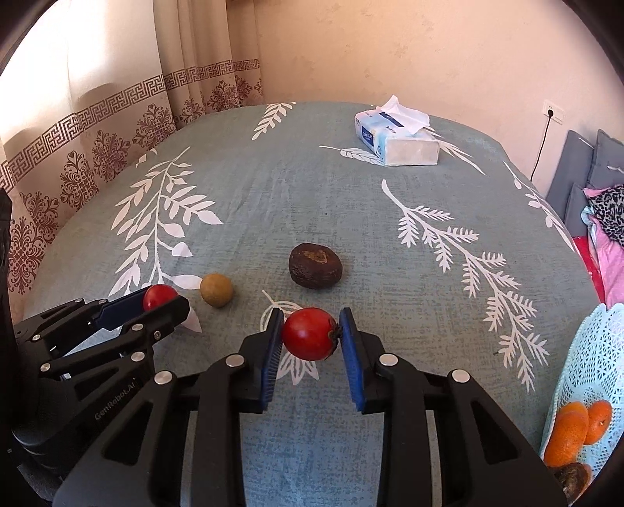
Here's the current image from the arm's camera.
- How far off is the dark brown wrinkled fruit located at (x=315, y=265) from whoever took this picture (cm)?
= 17
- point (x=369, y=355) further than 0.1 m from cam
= No.
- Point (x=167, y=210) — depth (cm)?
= 27
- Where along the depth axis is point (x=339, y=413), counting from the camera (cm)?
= 12
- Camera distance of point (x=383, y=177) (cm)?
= 28
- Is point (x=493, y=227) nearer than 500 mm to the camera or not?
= Yes.
